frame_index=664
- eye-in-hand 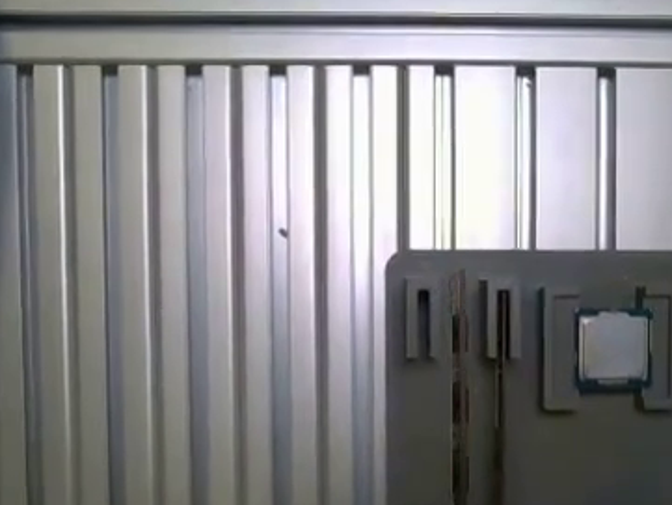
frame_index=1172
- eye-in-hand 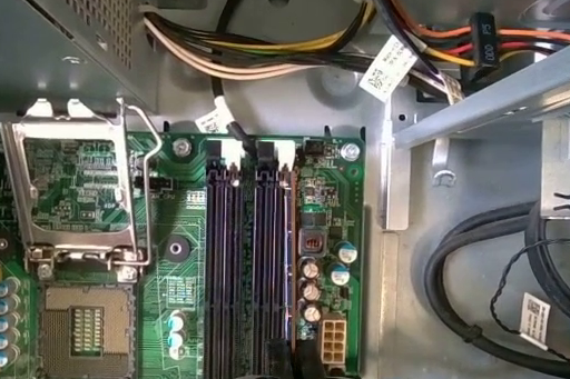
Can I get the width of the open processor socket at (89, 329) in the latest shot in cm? 4.0
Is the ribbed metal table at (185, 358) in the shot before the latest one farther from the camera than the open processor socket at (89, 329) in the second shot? yep
